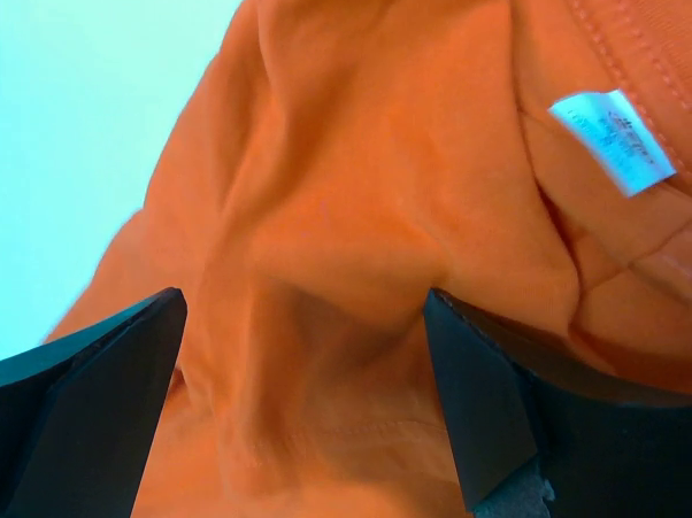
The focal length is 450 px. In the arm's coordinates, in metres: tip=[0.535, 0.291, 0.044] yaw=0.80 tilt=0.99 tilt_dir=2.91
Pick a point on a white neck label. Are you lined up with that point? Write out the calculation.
White neck label: pixel (615, 138)
Going straight down, the gripper lands at: (315, 296)
Error right in the picture ≈ 0.084 m
Error up in the picture ≈ 0.047 m
Picture right, in the arm's axes = (cos(yaw), sin(yaw)) = (cos(0.80), sin(0.80)) = (0.697, 0.717)
Picture up, in the arm's axes = (-sin(yaw), cos(yaw)) = (-0.717, 0.697)
Move = error right · picture right + error up · picture up = 0.084 · (0.697, 0.717) + 0.047 · (-0.717, 0.697) = (0.025, 0.093) m
New position = tip + move = (0.535, 0.291) + (0.025, 0.093) = (0.560, 0.384) m
Length of the move = √(0.025² + 0.093²) = 0.096 m
Lined up (within 0.02 m)? 0.096 ≥ 0.02, so no
